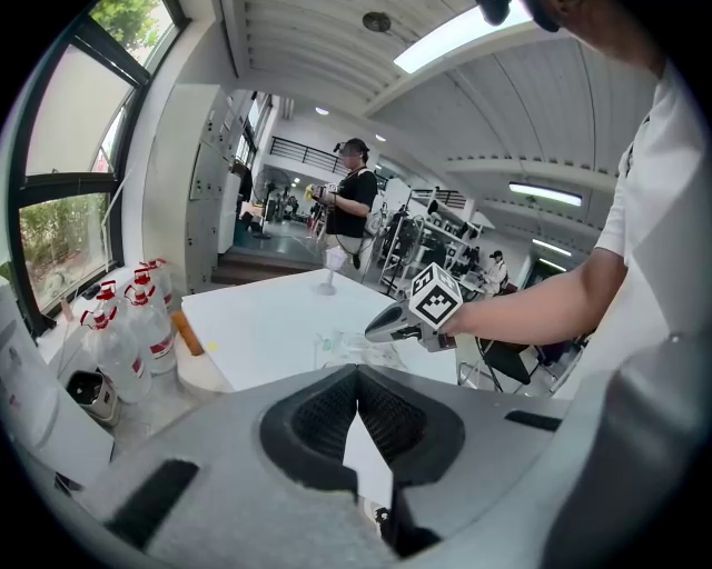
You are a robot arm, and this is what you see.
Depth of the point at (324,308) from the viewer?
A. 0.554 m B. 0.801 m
A.
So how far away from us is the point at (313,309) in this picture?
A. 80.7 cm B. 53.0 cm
B.
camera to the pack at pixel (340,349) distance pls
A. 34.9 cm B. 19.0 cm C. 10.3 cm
A.
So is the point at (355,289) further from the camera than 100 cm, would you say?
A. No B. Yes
A.
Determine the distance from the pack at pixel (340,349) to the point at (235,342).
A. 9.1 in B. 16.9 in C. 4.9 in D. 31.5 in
A.
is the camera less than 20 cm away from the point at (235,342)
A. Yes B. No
B.
